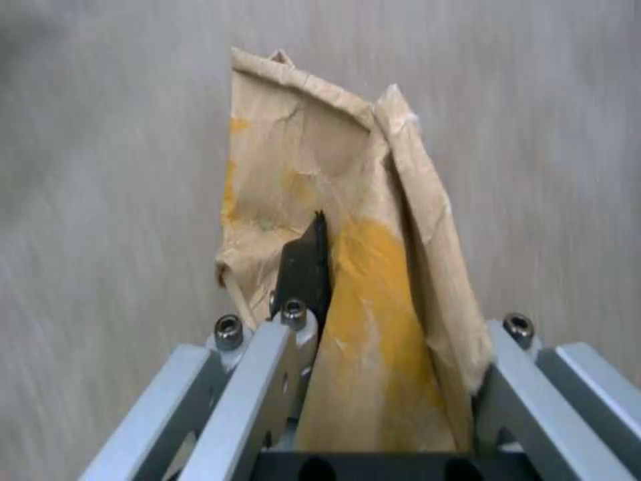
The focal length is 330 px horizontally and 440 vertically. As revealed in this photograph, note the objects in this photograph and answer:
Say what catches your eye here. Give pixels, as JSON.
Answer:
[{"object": "crumpled brown paper bag", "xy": [348, 266]}]

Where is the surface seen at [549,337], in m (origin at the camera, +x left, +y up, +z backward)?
(-0.168, -0.054, -0.237)

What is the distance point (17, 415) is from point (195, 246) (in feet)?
0.426

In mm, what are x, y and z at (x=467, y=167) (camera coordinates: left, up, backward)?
(-126, 47, -278)

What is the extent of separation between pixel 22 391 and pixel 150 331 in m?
0.075

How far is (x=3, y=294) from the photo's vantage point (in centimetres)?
23.4

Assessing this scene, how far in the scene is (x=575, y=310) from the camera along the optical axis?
0.248m

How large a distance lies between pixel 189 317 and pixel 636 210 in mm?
400

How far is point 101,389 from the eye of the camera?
205 mm

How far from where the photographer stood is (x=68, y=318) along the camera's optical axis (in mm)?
226

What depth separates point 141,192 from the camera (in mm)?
278

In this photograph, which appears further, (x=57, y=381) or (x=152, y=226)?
(x=152, y=226)

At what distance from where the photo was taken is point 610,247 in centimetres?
27.9

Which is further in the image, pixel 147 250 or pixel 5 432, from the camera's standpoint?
pixel 147 250

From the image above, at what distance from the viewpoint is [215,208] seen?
0.904ft

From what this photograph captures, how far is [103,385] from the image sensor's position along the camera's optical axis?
205 millimetres

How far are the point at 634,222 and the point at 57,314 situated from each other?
1.574 ft
